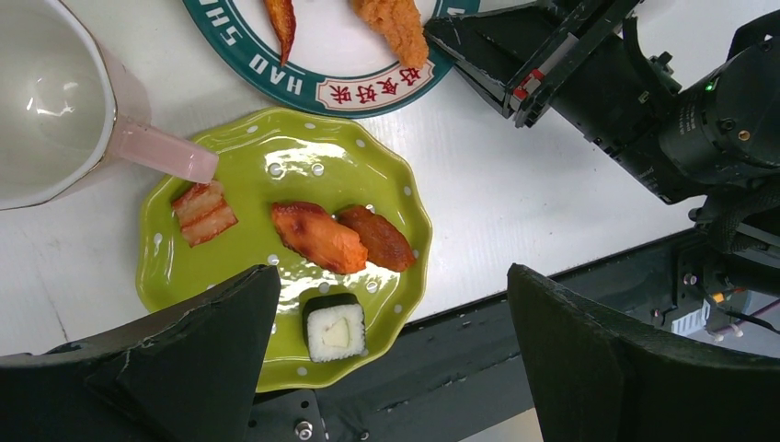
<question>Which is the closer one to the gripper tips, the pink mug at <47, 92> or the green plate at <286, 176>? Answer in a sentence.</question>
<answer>The fingertips lie closer to one of the pink mug at <47, 92> and the green plate at <286, 176>: the green plate.</answer>
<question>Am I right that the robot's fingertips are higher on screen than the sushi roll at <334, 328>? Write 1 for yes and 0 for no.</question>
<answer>1.</answer>
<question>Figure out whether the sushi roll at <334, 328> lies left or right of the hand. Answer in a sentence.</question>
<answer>In this image, the sushi roll at <334, 328> sits on the gripper's left.</answer>
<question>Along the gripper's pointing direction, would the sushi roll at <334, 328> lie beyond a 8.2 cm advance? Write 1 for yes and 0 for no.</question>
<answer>0</answer>
